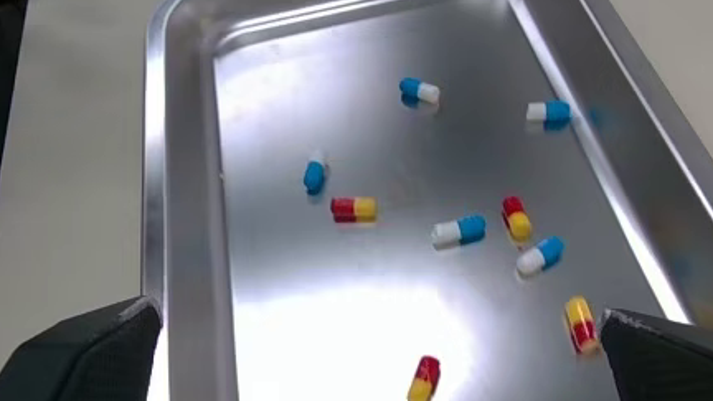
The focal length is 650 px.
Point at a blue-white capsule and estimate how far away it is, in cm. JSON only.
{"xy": [466, 230], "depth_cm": 25.2}
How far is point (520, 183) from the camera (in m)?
0.267
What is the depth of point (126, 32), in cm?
36.4
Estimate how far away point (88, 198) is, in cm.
29.8
